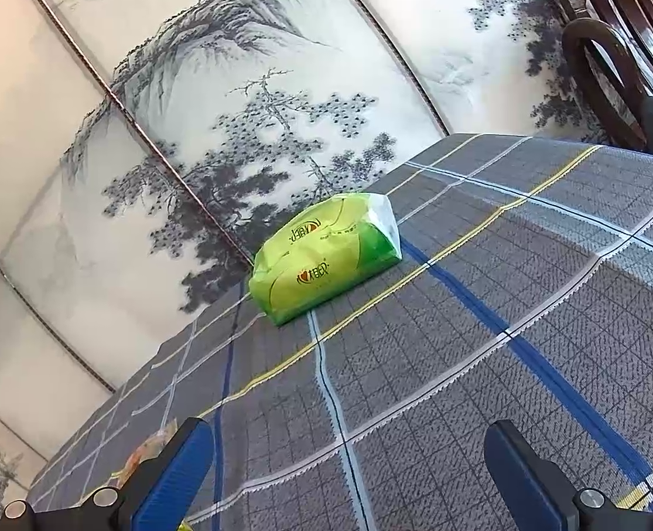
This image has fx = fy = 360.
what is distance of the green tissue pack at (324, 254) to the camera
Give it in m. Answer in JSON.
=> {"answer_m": 0.301}
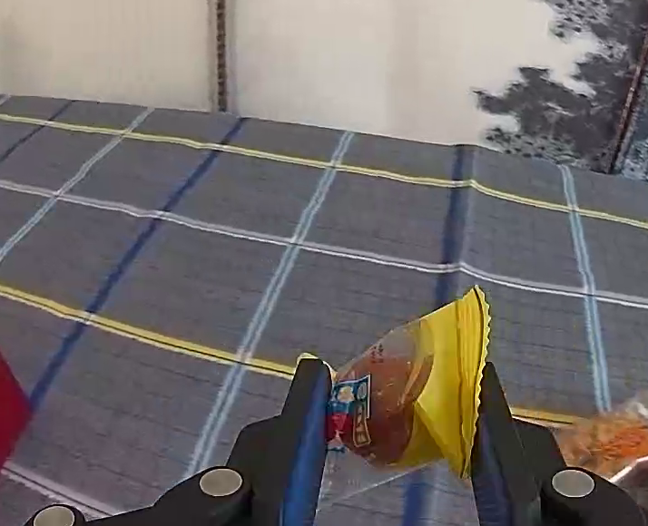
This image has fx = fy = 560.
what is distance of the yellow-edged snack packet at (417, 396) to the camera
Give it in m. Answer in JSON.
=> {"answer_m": 0.105}
